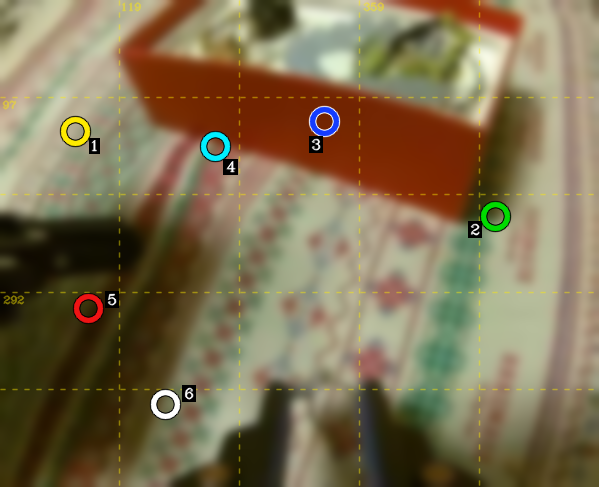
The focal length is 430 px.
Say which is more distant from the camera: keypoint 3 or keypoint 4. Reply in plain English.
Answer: Keypoint 4 is further.
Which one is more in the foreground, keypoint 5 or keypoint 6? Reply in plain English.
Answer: I'd say keypoint 6.
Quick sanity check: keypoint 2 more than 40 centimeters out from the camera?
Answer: no
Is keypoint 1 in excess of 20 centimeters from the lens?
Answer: yes
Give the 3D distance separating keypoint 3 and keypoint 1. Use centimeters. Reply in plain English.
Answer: Somewhere around 17.5 centimeters.
